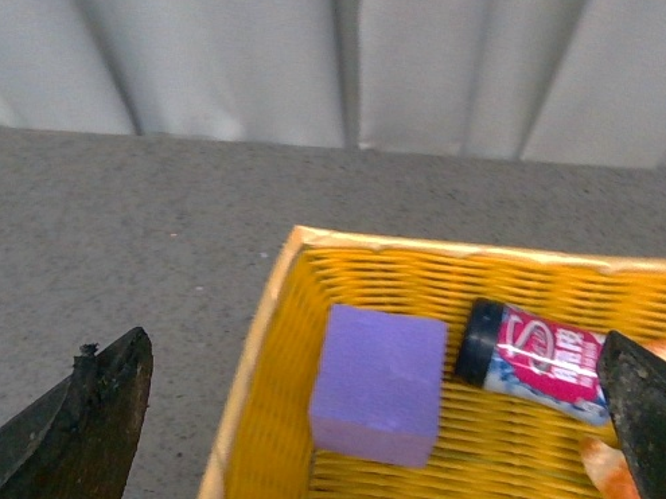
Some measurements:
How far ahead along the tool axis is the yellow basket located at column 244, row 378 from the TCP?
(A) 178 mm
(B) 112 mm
(B) 112 mm
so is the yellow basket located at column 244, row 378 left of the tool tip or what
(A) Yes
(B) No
(A) Yes
